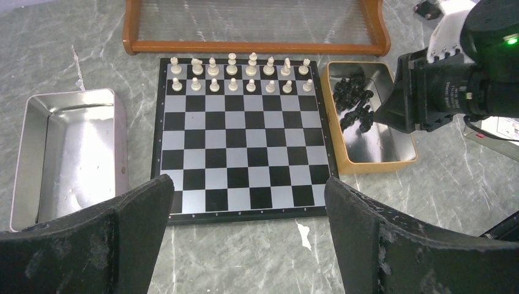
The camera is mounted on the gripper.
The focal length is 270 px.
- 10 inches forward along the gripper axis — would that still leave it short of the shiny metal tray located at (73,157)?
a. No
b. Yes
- a. No
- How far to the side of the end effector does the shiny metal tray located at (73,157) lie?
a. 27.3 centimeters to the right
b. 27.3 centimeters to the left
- b. 27.3 centimeters to the left
